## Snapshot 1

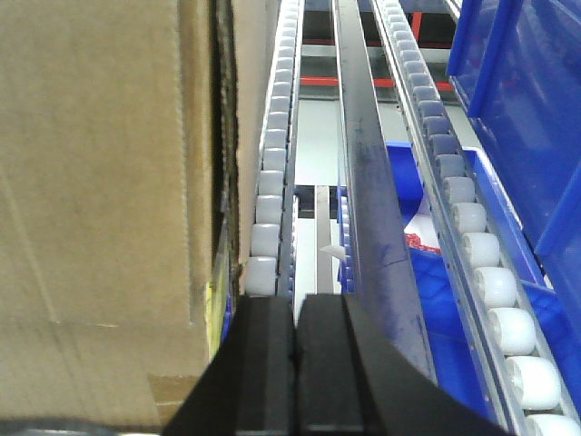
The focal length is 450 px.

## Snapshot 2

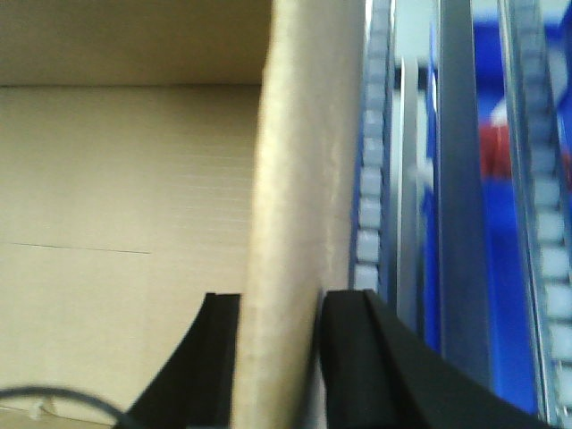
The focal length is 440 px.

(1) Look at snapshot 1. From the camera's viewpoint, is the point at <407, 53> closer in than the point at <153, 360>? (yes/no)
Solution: No.
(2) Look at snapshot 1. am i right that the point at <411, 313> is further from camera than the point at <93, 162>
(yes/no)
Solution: Yes.
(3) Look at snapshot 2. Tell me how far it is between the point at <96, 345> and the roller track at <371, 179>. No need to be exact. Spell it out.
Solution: Twenty-eight centimetres.
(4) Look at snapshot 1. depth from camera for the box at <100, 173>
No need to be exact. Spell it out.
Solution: Thirteen centimetres.
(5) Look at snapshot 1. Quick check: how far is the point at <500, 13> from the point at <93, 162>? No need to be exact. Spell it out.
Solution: Forty centimetres.
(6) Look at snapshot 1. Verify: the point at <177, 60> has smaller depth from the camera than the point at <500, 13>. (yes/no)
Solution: Yes.
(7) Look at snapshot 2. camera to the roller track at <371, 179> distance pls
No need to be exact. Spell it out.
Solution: Forty-four centimetres.
